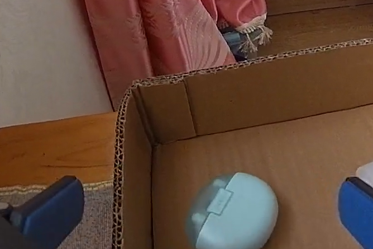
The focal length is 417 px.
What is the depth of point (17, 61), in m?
0.467
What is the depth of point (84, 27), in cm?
76.8
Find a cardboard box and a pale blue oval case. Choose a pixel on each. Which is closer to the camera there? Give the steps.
Cardboard box: at (306, 73), depth ≈ 28.7 cm
Pale blue oval case: at (233, 225), depth ≈ 22.7 cm
Depths: 22.7 < 28.7
Answer: pale blue oval case
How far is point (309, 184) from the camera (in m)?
0.268
